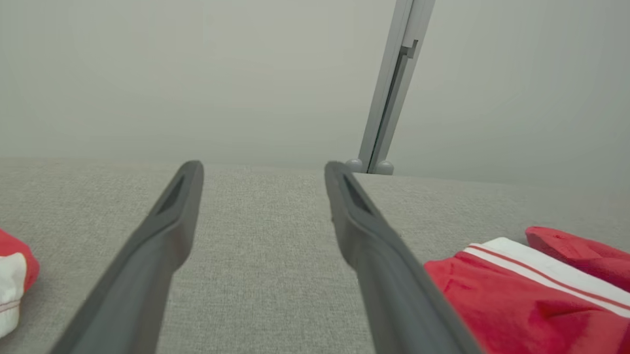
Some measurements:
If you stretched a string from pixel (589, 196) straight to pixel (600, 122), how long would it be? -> Approx. 415 millimetres
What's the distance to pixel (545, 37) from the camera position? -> Approx. 641 millimetres
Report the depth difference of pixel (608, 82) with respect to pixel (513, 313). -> Approx. 500 millimetres
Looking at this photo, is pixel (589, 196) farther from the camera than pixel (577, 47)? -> No
